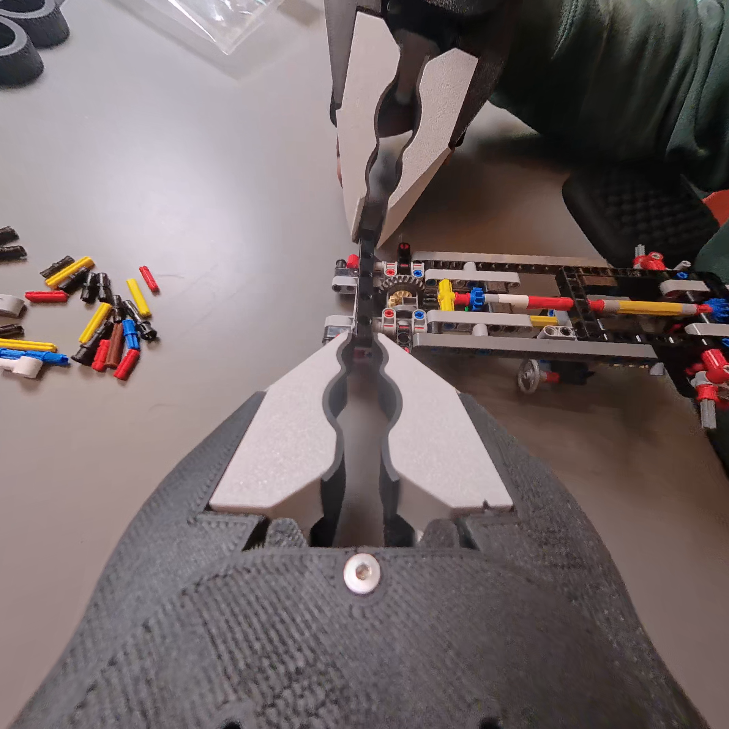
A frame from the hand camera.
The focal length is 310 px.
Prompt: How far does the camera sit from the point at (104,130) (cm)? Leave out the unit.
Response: 20.0

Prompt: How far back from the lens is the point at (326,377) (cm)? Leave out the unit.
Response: 10.2

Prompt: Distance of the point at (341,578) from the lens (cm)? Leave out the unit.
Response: 5.0

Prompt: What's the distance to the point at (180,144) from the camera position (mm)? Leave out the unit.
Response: 212

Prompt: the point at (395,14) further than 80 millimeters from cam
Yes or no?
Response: Yes

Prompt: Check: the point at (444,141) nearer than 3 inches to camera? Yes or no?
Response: No

